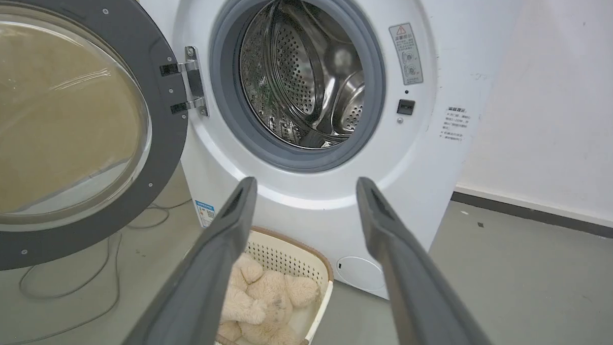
Judge whether the spot at <155, 156> lies more than 19 centimeters away from the camera. Format: JSON
=> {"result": true}
So how far away from us is the spot at <536, 336> in this picture in centimetres? Format: JSON
=> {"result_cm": 53.8}
Which is the closer of the two, the spot at <454, 176> or the spot at <498, 179>? Format: JSON
=> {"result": "spot at <454, 176>"}
Which is further off, the spot at <297, 79> or the spot at <256, 327>? Format: JSON
=> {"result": "spot at <297, 79>"}
What's the length of the vector from the spot at <536, 336> to the spot at <256, 327> in centimetres? Format: JSON
=> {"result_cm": 62.5}
How far into the scene is the spot at <216, 251>, counting from the camera in centimetres? Format: JSON
=> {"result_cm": 7.4}
